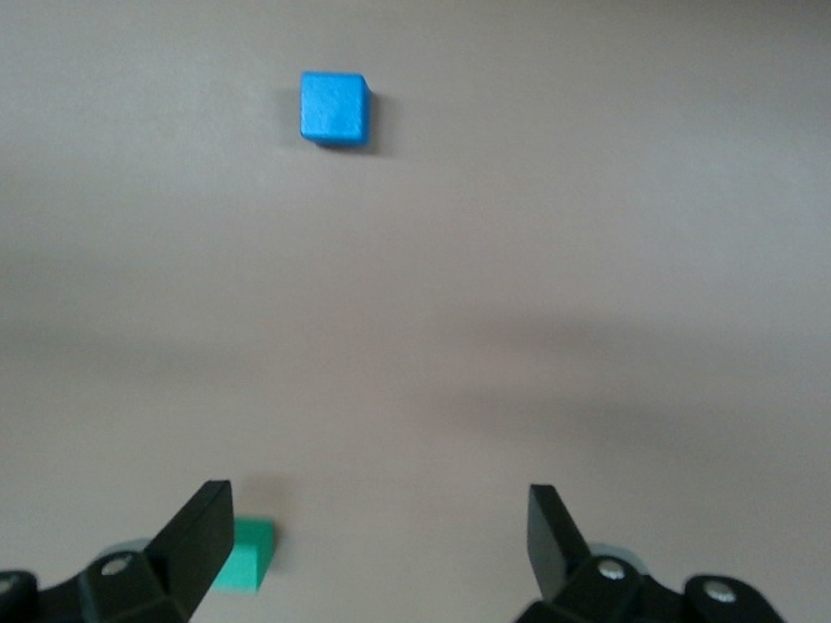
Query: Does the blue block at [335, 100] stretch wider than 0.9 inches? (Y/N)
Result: Y
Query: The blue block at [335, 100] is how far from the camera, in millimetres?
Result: approx. 390 millimetres
